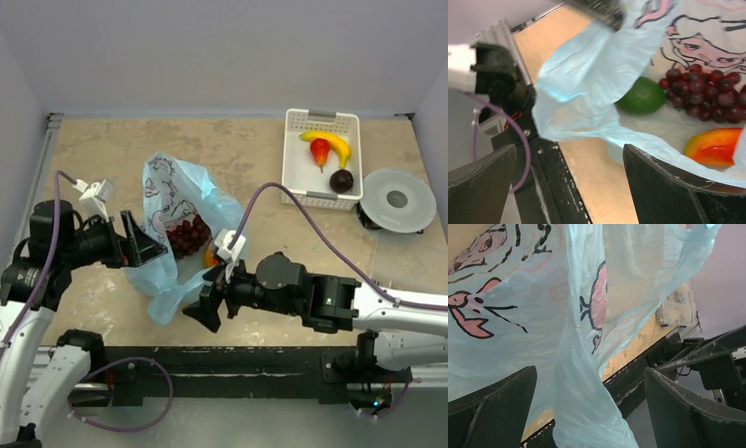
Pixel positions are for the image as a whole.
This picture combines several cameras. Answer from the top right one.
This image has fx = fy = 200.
Question: how far forward must the claw go to be level with the grapes near (714, 96)
Answer: 14.6 cm from the fingertips.

Question: In the left-right direction, how far is the green round fruit near (642, 96) from the fingers?
Answer: Estimate: 12.2 cm right.

Question: How far apart sideways are the gripper tips and the grapes near (714, 96), and in what direction?
Answer: About 22.0 cm right, I think.

Question: Estimate how much forward motion is left before the fingertips draw even with the green round fruit near (642, 96).
Answer: About 17.2 cm along the axis.

Question: With respect to the gripper, is the red-orange fruit near (714, 147) located on the left or on the right?
Answer: Should be right.

Question: remaining fingertip advance to the red-orange fruit near (714, 147)?
Answer: Roughly 8.3 cm ahead of the tips.

